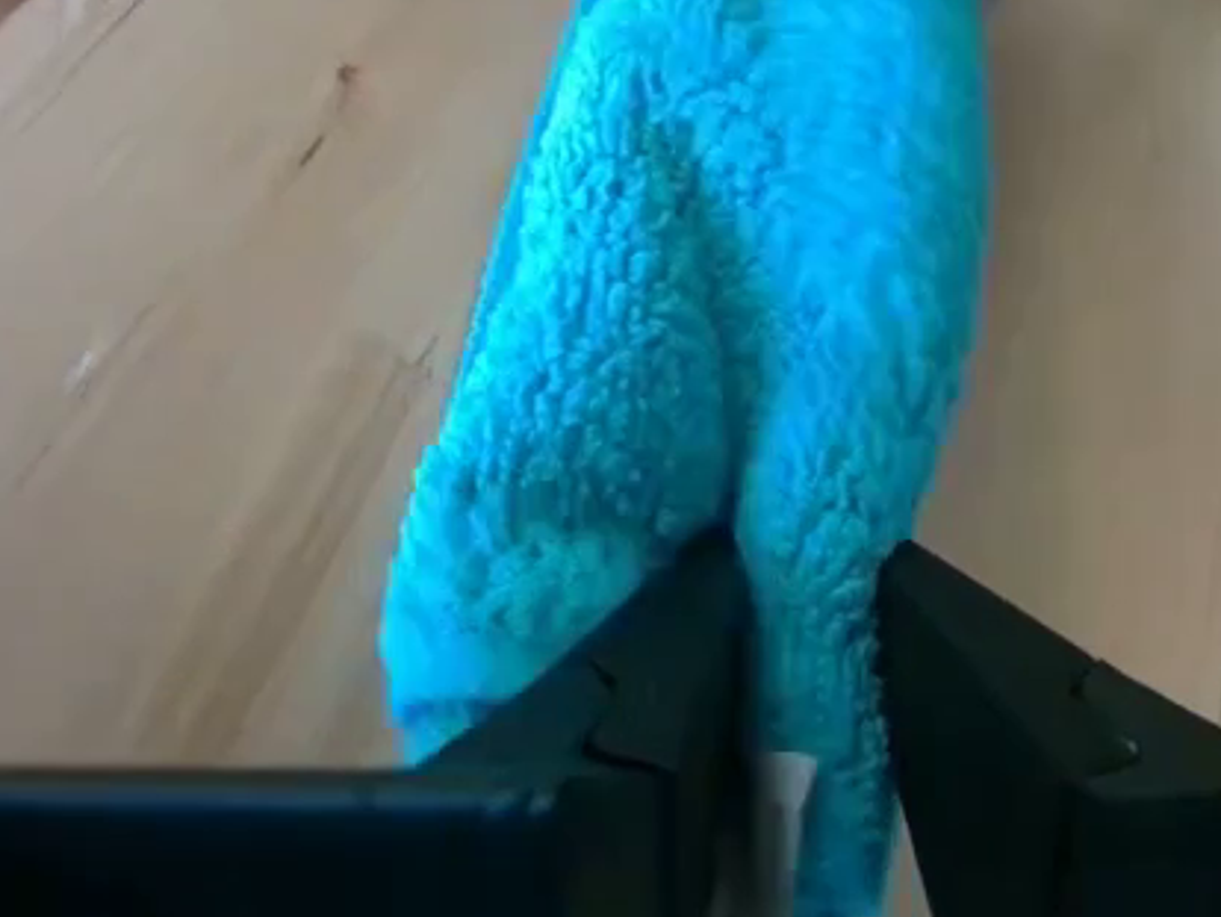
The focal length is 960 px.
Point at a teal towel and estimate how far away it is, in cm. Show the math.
Position in the image: (712, 364)
Endpoints: (471, 343), (946, 418)
Span in the image = √((946 − 471)² + (418 − 343)²) = 481 px
Physical span ≈ 5.0 cm
Depth = focal length × physical span / span in the image = 960 × 5.0 / 481 = 10.0 cm
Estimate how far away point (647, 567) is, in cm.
9.3
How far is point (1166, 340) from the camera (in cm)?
15.5
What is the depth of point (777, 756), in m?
0.09
